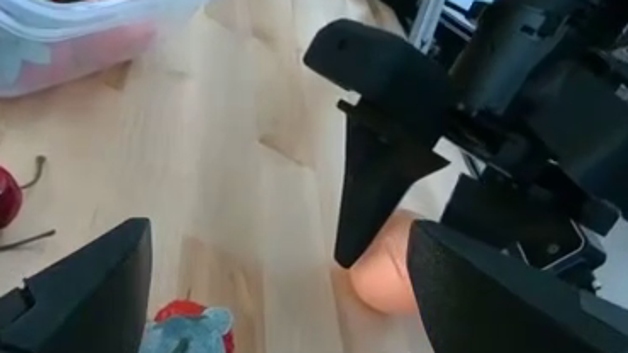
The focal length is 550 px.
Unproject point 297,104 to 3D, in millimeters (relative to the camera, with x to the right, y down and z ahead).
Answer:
(-14, -56, 424)

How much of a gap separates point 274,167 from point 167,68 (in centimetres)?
9.3

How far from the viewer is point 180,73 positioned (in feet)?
1.14

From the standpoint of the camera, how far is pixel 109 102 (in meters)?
0.28

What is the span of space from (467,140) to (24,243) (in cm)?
19.8

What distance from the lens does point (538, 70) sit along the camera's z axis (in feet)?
0.81

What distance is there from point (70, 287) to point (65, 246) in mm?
151

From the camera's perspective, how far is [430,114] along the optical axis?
0.811 feet

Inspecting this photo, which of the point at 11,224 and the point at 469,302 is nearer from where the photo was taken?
the point at 469,302

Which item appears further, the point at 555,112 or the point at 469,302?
the point at 555,112

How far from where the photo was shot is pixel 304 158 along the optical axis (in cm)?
37.5

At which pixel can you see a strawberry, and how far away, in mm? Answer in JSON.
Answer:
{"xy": [190, 343], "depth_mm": 196}

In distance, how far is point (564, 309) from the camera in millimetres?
75

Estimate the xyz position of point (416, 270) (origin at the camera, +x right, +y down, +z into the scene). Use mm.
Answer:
(19, 18, 108)

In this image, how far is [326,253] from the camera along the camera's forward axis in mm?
319

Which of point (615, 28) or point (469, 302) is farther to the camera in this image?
point (615, 28)

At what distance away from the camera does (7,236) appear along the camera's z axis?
19.1cm

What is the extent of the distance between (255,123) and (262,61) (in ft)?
0.29
